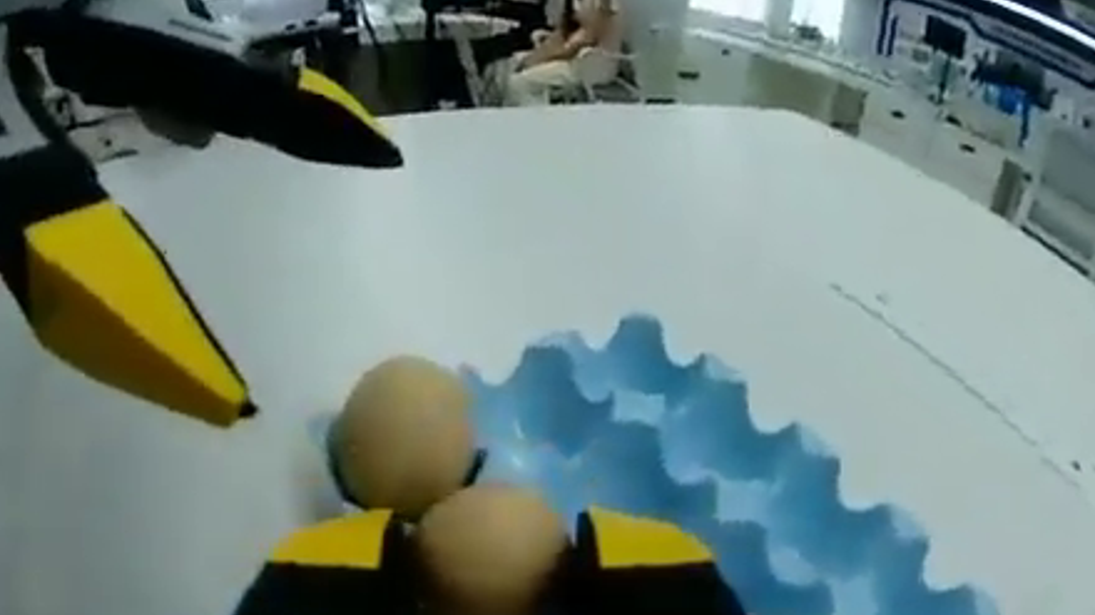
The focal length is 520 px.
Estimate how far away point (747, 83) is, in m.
2.635
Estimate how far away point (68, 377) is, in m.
0.196
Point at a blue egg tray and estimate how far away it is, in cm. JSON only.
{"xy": [618, 427], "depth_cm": 15.9}
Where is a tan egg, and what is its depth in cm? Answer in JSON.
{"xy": [401, 441], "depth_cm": 13.5}
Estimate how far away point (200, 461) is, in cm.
17.2
